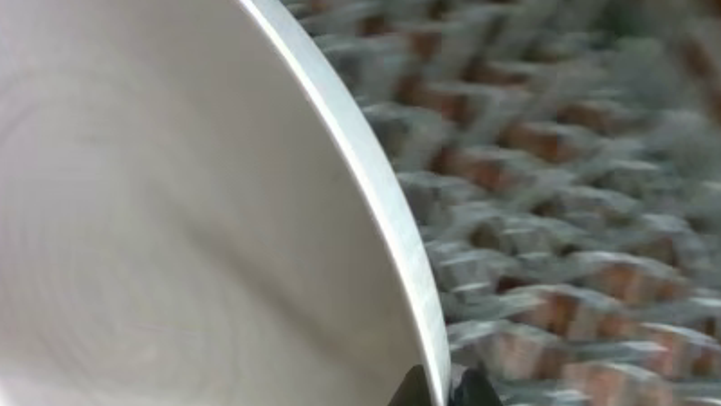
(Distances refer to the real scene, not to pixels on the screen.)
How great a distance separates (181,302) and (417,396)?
0.07 m

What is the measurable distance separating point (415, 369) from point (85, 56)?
8.5 cm

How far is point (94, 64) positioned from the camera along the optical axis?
11.7cm

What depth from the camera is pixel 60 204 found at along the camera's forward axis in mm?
135

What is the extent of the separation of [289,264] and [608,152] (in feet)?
1.17

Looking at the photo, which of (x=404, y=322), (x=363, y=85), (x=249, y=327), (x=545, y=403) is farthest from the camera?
(x=363, y=85)

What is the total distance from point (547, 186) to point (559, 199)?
0.01m

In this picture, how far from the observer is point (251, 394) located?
12.8 centimetres

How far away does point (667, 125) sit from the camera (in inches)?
15.77

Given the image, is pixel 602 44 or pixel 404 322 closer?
pixel 404 322

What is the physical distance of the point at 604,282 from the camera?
383 millimetres

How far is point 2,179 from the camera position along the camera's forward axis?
139mm

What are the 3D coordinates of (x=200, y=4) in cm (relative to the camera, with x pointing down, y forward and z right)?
(-3.1, 9.3, -2.4)

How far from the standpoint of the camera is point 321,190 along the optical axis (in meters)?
0.10

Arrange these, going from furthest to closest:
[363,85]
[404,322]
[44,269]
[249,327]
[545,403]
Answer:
[363,85] → [545,403] → [44,269] → [249,327] → [404,322]

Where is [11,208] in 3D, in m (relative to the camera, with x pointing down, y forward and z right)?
(0.001, 0.141, -0.077)

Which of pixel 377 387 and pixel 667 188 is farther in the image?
pixel 667 188

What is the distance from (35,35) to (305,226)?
68 mm

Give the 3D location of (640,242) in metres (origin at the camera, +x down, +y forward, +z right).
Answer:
(0.028, 0.391, 0.197)

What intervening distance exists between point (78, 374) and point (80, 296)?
0.068ft

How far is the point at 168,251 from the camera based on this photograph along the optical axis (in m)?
0.13

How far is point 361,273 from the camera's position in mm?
100

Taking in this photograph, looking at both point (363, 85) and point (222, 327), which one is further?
point (363, 85)
